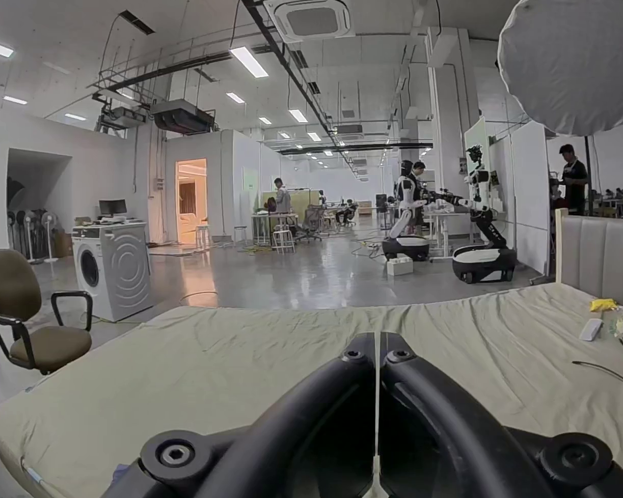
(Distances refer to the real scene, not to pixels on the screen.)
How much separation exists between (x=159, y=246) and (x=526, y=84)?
8.045 metres

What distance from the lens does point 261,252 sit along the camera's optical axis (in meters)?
6.162

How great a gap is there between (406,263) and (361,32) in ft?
18.886

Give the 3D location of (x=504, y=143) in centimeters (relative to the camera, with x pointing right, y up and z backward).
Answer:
(265.3, 144.6, -321.1)

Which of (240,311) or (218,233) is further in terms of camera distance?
(218,233)

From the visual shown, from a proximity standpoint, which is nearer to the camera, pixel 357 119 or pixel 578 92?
pixel 578 92

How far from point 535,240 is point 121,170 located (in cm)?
902.2

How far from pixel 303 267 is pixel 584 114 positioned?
4.145m

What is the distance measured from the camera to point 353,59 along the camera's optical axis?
6.778m

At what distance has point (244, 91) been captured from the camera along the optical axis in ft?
24.611

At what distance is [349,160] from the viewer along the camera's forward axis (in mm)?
7496

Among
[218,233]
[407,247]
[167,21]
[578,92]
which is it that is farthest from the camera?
[218,233]

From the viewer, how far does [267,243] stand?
264.68 inches

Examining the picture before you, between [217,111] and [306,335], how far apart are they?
8305mm

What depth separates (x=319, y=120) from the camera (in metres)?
7.750

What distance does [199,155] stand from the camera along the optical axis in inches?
289.64

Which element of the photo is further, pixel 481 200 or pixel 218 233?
pixel 218 233

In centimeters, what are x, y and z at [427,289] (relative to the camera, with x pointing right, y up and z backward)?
(122.0, -46.2, -292.1)

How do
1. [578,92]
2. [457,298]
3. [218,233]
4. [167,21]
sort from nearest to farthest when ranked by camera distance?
1. [578,92]
2. [457,298]
3. [167,21]
4. [218,233]

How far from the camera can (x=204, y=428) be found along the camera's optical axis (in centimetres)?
56.4

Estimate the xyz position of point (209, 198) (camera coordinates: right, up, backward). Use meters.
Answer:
(-2.745, 1.268, -7.445)

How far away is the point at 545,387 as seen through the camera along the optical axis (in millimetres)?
496

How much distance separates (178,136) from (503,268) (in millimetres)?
8329
